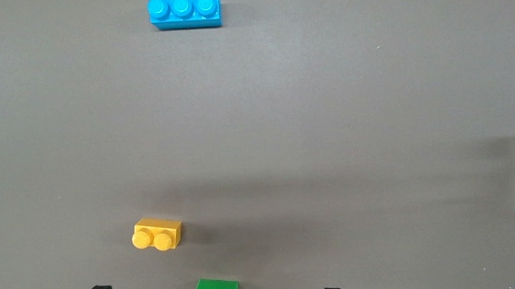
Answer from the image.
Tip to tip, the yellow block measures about seven centimetres.
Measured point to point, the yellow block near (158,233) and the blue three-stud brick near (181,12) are thirty-one centimetres apart.
